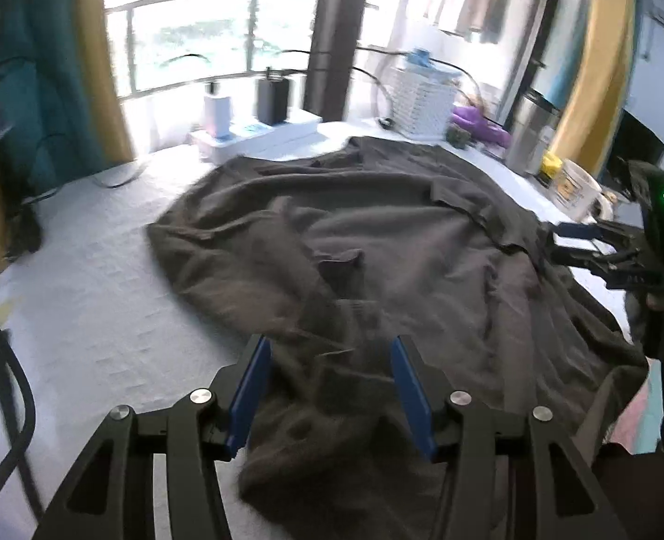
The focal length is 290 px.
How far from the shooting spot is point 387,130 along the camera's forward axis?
1.547 ft

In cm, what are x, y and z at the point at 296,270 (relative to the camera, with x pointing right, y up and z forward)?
(-2.7, 0.0, 21.7)

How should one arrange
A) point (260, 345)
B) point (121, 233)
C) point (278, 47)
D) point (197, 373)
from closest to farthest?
point (260, 345) < point (197, 373) < point (121, 233) < point (278, 47)

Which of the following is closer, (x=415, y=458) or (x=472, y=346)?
(x=415, y=458)

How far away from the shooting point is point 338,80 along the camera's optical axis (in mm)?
444

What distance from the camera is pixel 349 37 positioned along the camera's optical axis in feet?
1.25

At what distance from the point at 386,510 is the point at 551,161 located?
672 mm

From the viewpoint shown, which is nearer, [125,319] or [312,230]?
[125,319]

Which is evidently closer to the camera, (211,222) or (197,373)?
(197,373)

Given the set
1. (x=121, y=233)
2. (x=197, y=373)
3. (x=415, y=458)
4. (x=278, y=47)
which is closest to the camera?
(x=415, y=458)

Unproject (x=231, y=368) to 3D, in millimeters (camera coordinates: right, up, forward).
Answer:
(-34, -33, 89)

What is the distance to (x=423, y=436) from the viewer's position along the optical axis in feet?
0.23

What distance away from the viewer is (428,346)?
0.20 m

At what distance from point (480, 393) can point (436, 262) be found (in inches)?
5.02

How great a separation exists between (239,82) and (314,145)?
156.3 centimetres

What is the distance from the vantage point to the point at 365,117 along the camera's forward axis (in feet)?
1.68

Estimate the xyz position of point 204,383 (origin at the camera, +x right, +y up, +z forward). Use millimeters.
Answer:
(-84, -75, 165)

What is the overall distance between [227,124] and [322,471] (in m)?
0.38

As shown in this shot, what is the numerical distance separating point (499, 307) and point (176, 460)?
0.819 ft

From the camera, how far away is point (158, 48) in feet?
3.52

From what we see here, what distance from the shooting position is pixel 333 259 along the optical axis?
0.23m

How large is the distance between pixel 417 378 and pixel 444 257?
203 millimetres

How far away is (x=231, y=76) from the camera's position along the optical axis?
142.8 centimetres
